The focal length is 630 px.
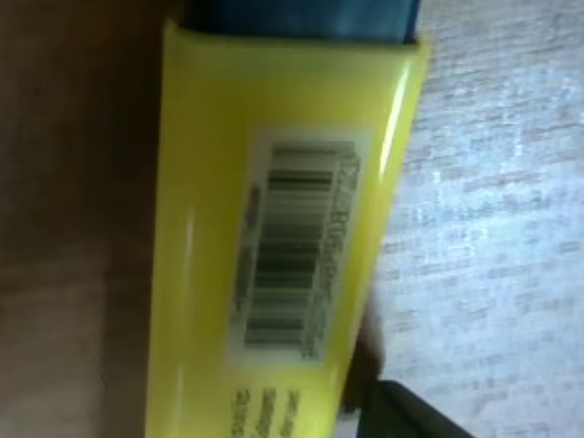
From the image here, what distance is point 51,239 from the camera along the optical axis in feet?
0.26

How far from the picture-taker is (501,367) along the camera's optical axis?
0.348ft

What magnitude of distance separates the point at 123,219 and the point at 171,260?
1.5 centimetres

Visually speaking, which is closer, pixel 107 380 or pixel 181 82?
pixel 181 82

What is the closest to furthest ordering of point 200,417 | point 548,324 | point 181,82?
point 181,82
point 200,417
point 548,324

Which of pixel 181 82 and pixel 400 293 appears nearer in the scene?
pixel 181 82

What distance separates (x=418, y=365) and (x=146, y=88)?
0.198ft

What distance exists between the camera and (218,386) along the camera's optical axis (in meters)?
0.08

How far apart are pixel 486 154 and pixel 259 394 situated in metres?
0.04

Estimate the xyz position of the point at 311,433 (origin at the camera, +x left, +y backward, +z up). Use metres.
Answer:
(-0.002, -0.084, -0.027)

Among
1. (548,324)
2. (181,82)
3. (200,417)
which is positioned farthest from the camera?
(548,324)

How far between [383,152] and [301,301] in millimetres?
19

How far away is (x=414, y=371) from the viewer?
10.3cm

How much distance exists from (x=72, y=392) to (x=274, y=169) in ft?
0.17

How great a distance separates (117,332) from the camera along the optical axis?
88 mm

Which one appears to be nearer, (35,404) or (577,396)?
(35,404)

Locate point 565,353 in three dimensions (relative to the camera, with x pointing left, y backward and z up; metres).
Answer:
(-0.040, -0.107, -0.020)

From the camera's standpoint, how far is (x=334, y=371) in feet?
0.26

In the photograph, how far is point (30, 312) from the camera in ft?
0.27

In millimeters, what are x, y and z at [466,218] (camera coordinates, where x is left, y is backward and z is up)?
(-22, -90, 0)

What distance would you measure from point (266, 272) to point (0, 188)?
1.36 inches

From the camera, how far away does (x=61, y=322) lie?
0.281 feet

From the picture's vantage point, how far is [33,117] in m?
0.07
